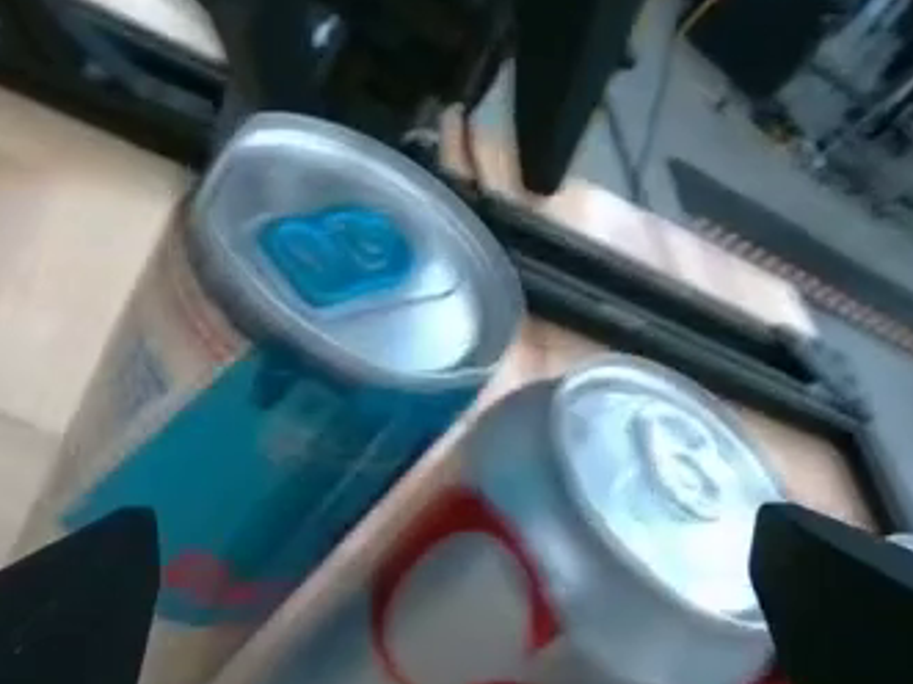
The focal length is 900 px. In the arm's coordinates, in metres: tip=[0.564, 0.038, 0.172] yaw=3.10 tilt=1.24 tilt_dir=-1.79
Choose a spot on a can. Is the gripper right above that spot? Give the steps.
Can: pixel (324, 310)
Spot straight below the gripper: below the image
Error right in the image ≈ -0.023 m
Error up in the image ≈ 0.027 m
Image right, in the arm's axes = (cos(yaw), sin(yaw)) = (cos(3.10), sin(3.10)) = (-0.999, 0.042)
Image up, in the arm's axes = (-sin(yaw), cos(yaw)) = (-0.042, -0.999)
Move = error right · image right + error up · image up = -0.023 · (-0.999, 0.042) + 0.027 · (-0.042, -0.999) = (0.022, -0.028) m
Goal = tip + move = (0.564, 0.038) + (0.022, -0.028) = (0.586, 0.010) m
Distance to move = √(0.022² + (-0.028)²) = 0.036 m
Lined up (within 0.02 m)? 0.036 ≥ 0.02, so no
